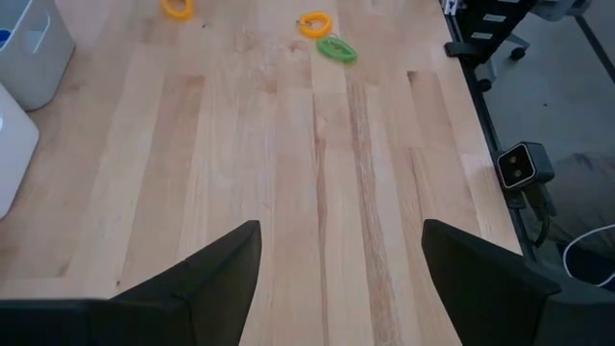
Question: Tell me the x, y, z offset in m from the gripper's fingertips to the green keychain, along camera axes x right, y down, z forward.
Answer: 0.024, -0.202, 0.336

